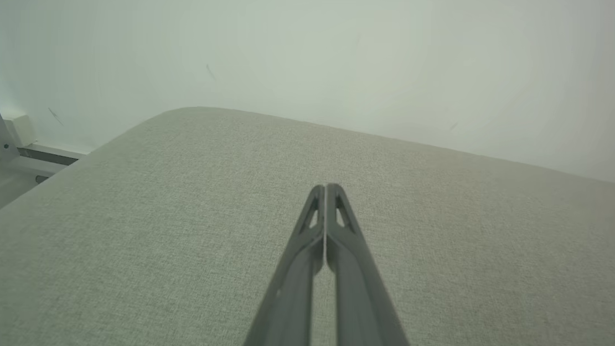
Which sits closer to the camera, the spot at (606, 169) or the spot at (293, 155), in this frame?

the spot at (293, 155)

What distance is the spot at (427, 109) from the camera at?

about 23.9 inches

Give me the direct distance from the spot at (541, 65) to the spot at (293, 155).

about 22.5 inches

Please determine whether the spot at (449, 252) is closer to the camera than the spot at (541, 65).

yes

For this image, determine the depth of the spot at (447, 301).

about 8.1 inches

What is the distance between the camera and the spot at (73, 91)?

about 27.8 inches

